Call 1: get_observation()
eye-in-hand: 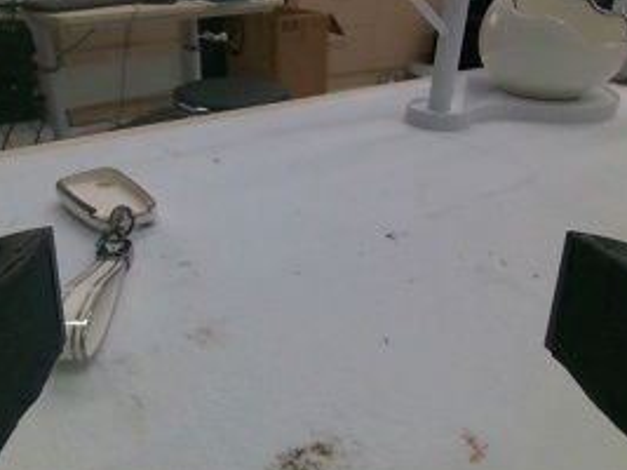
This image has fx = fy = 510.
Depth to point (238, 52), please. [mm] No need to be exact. That's 2244 mm.
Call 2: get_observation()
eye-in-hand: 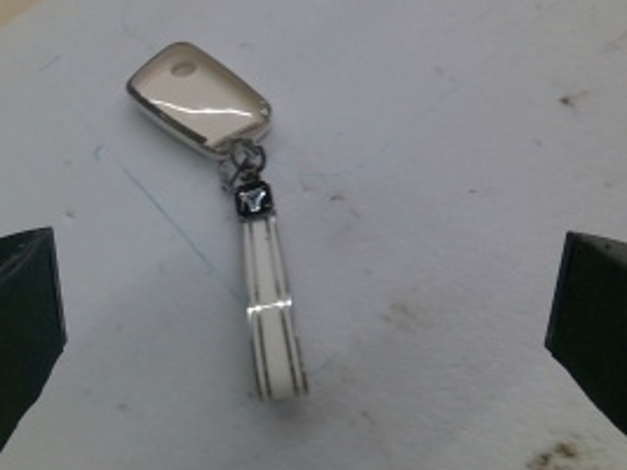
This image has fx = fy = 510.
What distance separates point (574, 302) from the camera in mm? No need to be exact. Somewhere near 96 mm.
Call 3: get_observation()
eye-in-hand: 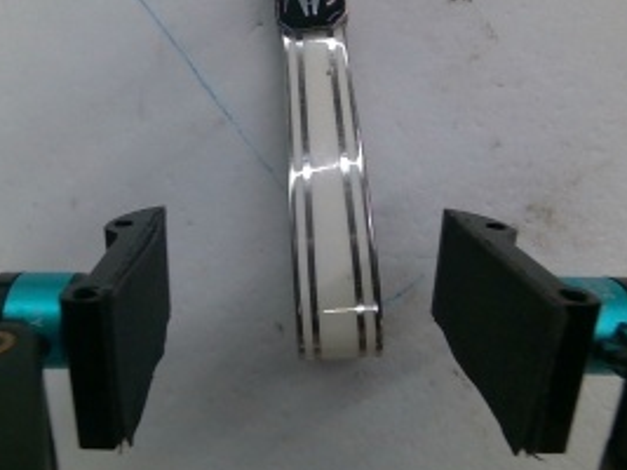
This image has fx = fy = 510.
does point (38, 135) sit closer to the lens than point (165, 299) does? nope
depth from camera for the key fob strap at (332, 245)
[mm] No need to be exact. 106 mm from the camera.
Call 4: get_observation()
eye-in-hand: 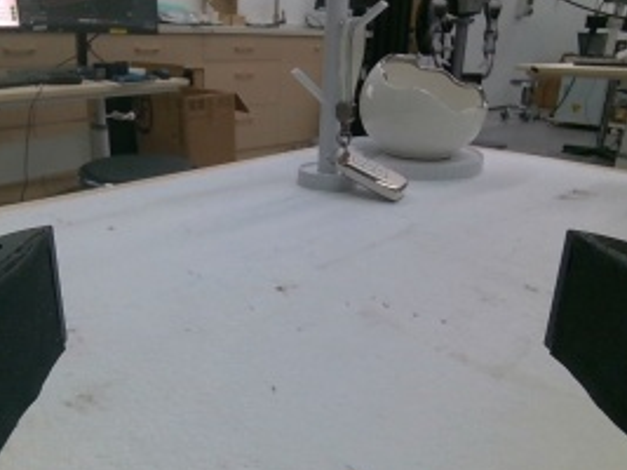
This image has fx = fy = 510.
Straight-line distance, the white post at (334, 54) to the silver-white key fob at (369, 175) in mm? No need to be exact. 114 mm or so.
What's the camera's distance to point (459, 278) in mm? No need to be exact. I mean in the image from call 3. Depth: 92 mm.
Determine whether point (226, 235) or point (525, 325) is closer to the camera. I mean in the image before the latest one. Point (525, 325) sits closer.
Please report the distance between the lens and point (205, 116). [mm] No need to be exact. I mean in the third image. About 123 mm from the camera.
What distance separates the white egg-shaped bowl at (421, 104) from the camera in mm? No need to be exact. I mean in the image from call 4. Approximately 524 mm.
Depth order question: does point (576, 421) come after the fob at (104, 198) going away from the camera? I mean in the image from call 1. nope
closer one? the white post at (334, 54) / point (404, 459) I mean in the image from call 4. Point (404, 459) is nearer the lens.
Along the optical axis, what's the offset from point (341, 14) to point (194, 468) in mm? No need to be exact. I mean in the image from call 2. Estimated -84 mm.
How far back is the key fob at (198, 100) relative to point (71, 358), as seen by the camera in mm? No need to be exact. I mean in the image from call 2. It's 31 mm deeper.
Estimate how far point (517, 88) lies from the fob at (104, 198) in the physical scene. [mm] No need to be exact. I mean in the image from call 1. Estimated: 420 mm.
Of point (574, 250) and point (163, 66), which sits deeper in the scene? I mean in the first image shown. Point (163, 66) is more distant.
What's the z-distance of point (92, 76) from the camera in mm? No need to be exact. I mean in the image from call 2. It's about 254 mm away.
